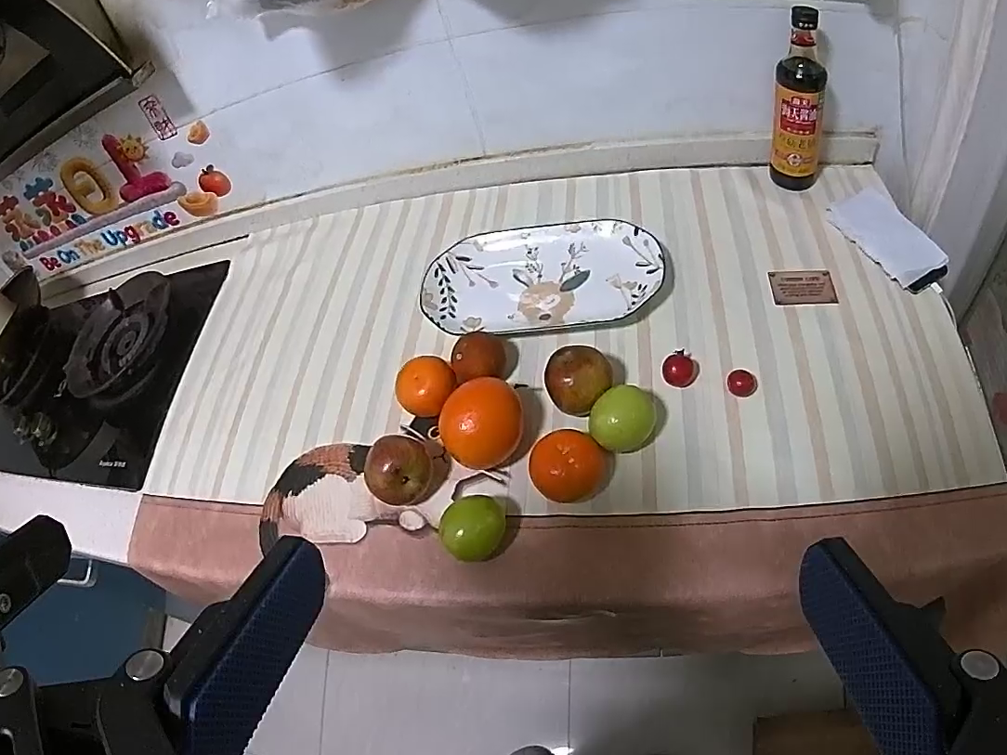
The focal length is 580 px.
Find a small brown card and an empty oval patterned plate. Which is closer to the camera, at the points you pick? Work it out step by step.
Small brown card: pixel (800, 288), depth ≈ 59.2 cm
Empty oval patterned plate: pixel (464, 295), depth ≈ 65.3 cm
Depths: 59.2 < 65.3
Closer: small brown card
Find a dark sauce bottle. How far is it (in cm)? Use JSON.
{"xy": [797, 117], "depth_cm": 58.8}
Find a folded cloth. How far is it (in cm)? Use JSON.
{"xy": [884, 238], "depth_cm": 59.4}
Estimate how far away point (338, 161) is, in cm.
74.3
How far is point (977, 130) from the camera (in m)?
0.482
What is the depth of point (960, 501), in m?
0.431
